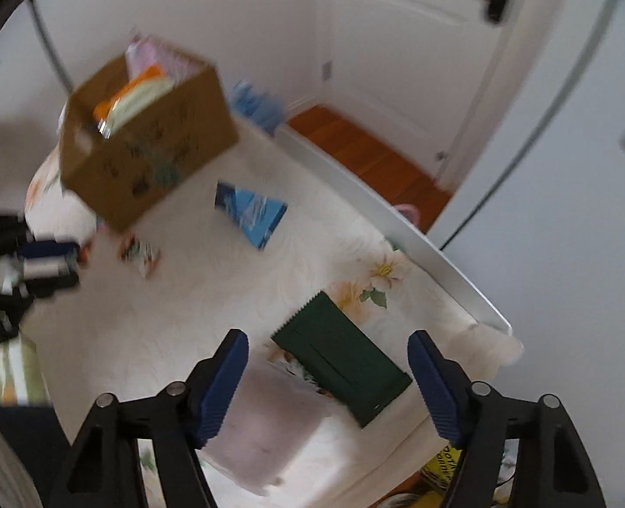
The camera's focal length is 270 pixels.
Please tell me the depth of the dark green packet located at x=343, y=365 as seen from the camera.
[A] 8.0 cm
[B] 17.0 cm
B
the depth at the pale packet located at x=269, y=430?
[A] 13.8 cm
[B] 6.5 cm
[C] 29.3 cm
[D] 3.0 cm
A
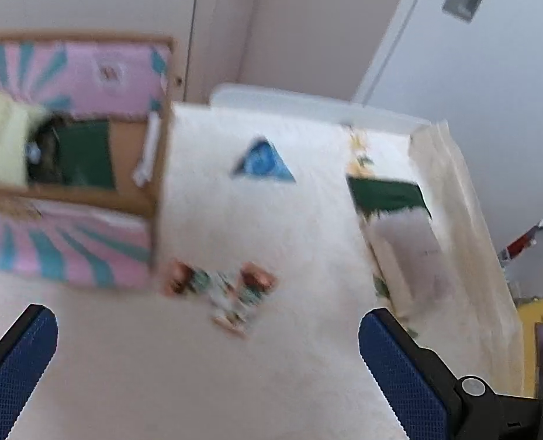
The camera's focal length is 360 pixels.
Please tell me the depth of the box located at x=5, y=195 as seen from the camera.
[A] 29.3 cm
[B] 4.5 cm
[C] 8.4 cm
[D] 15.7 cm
D
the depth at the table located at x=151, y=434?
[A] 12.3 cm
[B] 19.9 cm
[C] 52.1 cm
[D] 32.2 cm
B
